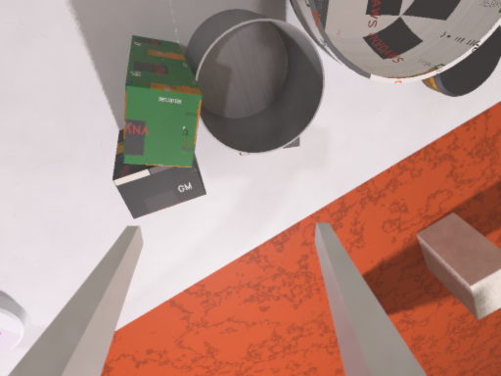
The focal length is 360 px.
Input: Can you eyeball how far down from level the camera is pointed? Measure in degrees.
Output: About 56 degrees.
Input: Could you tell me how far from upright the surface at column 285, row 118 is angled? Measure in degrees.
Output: About 1 degree.
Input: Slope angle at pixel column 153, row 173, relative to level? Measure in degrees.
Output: About 1 degree.
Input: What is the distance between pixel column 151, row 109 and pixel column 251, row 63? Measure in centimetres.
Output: About 18.7 centimetres.
